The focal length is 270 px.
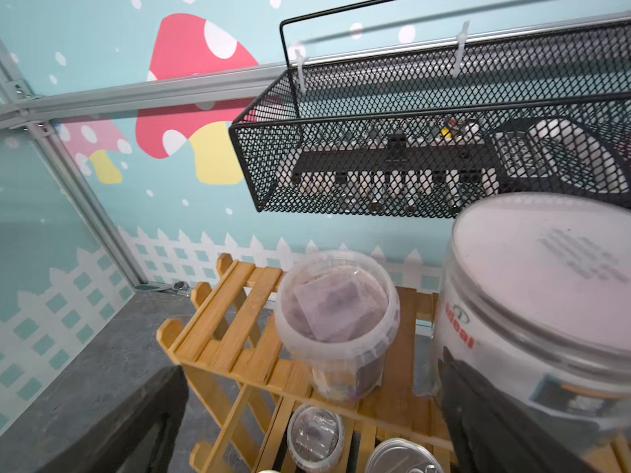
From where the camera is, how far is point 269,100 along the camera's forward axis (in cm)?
27.4

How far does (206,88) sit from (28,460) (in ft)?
1.964

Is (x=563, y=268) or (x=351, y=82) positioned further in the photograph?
(x=351, y=82)

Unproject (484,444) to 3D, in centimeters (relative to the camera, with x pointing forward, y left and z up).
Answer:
(7.9, -4.8, -5.5)

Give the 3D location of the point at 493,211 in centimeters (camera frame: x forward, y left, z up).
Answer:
(13.6, -8.8, 1.2)

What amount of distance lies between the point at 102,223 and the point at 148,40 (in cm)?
42.6

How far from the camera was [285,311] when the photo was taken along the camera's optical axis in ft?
0.486

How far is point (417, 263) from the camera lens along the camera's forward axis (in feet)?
1.577

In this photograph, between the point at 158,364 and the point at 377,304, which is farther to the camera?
the point at 158,364

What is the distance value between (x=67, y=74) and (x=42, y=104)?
7.1cm

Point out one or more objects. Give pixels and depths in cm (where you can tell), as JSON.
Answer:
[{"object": "brownish clear tub", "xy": [337, 320]}, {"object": "big white-lidded jar", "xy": [580, 299], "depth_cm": 9.4}]

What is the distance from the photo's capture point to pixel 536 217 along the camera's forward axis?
5.02 inches

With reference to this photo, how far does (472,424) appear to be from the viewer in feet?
0.273

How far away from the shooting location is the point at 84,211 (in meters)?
0.600

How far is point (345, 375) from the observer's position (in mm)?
140

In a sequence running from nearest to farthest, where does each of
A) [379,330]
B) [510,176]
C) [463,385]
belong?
[463,385] → [379,330] → [510,176]

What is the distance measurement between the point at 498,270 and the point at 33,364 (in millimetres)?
805

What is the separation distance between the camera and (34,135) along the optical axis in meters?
0.499
